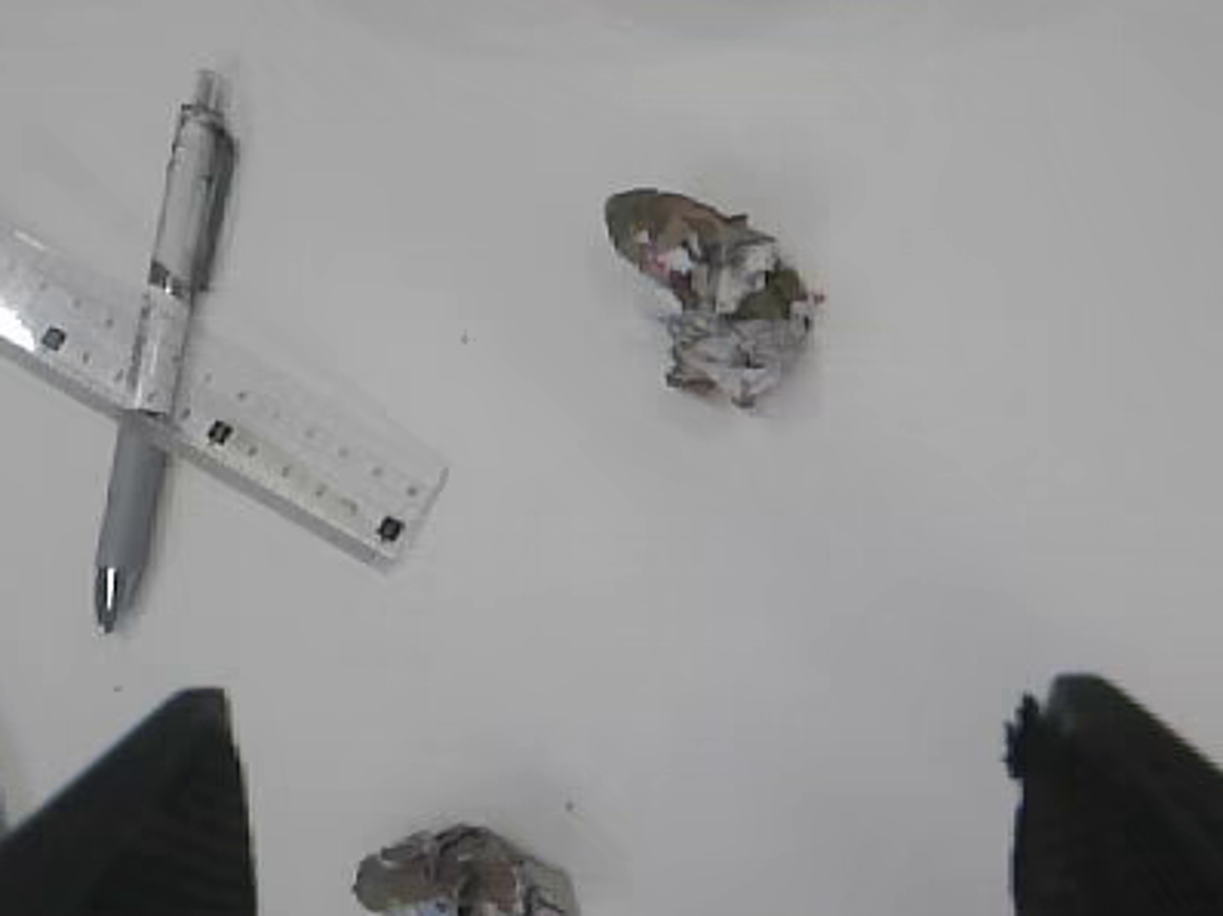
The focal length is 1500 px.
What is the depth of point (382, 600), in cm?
36.9
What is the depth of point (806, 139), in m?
0.374
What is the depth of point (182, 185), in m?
0.395
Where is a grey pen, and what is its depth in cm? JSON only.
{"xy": [207, 152], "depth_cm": 39.8}
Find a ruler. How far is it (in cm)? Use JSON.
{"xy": [308, 453], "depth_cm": 37.7}
